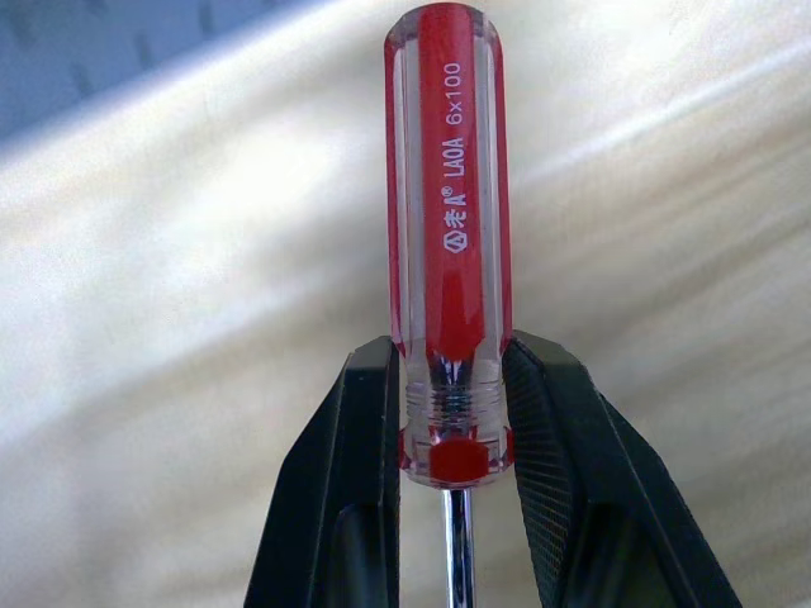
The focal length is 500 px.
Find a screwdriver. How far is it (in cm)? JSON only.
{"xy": [446, 139], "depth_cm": 9.4}
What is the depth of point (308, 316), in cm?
16.3
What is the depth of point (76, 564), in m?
0.158
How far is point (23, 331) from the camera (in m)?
0.177
